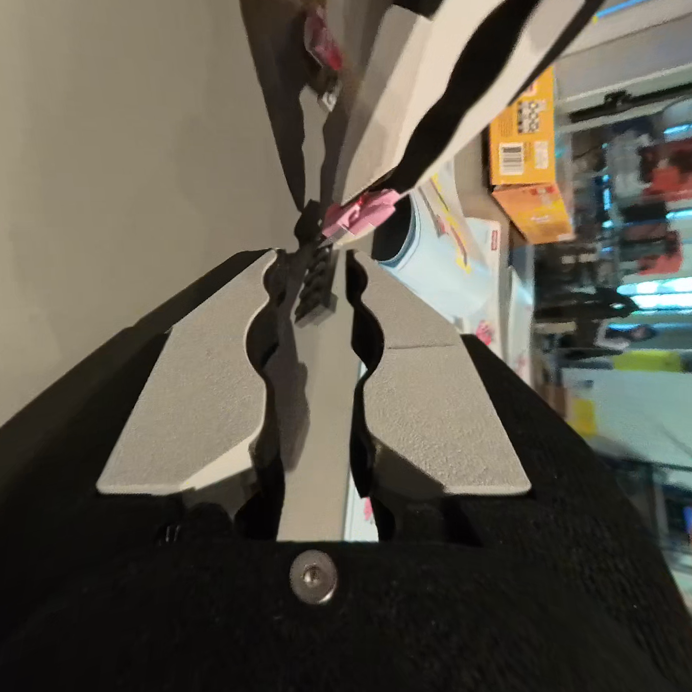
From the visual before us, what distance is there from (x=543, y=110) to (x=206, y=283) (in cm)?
41.7

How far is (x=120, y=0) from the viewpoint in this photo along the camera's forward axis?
9.4 centimetres

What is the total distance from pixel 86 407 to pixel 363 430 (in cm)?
5.2

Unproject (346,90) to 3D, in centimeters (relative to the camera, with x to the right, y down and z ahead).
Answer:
(0.0, -9.3, 13.6)

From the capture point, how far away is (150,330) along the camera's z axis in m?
0.11

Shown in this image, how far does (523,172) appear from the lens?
1.296ft

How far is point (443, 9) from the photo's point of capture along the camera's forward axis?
97 mm

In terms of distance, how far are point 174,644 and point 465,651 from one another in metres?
0.03

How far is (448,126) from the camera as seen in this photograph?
138mm

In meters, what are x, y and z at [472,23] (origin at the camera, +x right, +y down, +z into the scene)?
(0.035, -0.091, 0.107)

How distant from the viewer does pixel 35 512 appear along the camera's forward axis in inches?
2.42

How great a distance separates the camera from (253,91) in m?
0.14

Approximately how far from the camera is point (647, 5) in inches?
100.13

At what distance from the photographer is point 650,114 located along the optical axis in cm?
299.3

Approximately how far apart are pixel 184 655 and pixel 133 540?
0.060 ft

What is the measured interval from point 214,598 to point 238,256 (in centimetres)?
10.5

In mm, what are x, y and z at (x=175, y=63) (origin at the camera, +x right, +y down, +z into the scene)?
(-51, -85, 109)
